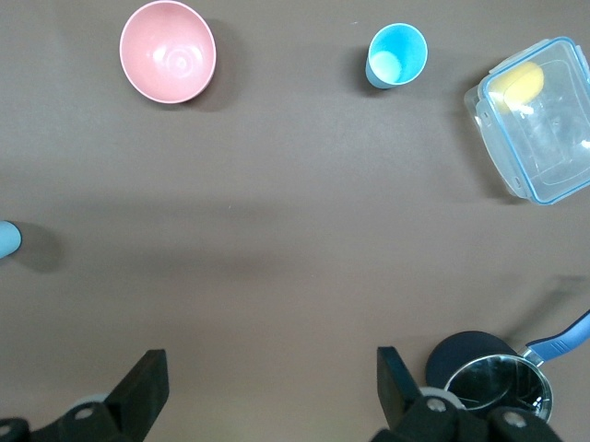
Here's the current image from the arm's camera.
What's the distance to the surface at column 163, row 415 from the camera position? 0.650 m.
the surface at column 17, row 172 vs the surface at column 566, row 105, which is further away The more distant is the surface at column 17, row 172.
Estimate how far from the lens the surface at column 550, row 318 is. I'd say 0.605 m.
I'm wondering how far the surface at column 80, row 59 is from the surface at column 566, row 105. That's roughly 0.709 m.
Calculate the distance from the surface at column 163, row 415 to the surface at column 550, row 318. roughly 0.708 m
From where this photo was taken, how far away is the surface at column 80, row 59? Maybe 0.544 m.
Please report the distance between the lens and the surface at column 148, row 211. Around 0.583 m.
